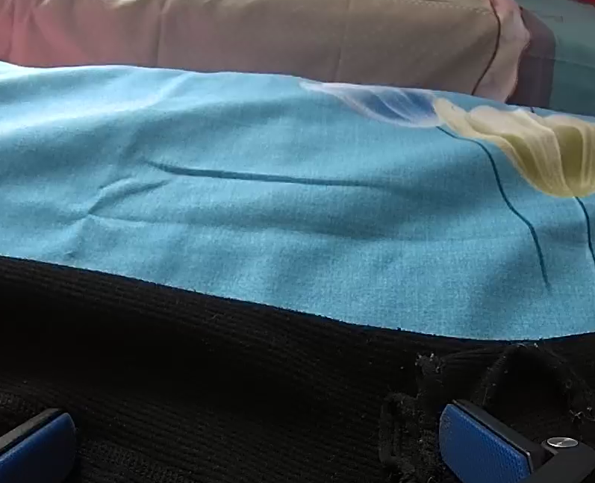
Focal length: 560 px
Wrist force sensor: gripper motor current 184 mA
As seen in the photo, which lies farther from the camera: the point located at (x=195, y=4) or the blue bedspread located at (x=157, y=161)?
the point located at (x=195, y=4)
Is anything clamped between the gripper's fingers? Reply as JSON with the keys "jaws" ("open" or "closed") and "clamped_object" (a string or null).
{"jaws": "open", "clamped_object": null}
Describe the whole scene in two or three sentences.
A black ribbed fabric item lies in the foreground on light blue cloth printed with large pale flowers. Behind it is more fabric in beige and pinkish tones. Two gripper fingers with blue pads show at the bottom edge.
Give me the range from the camera to the point at (x=467, y=244).
~22.9 cm
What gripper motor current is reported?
184 mA
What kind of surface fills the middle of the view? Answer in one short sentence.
It is a light blue cloth with a floral print, like bedding.
